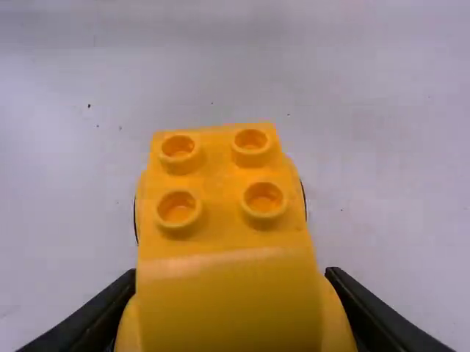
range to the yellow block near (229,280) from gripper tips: 4.5 cm
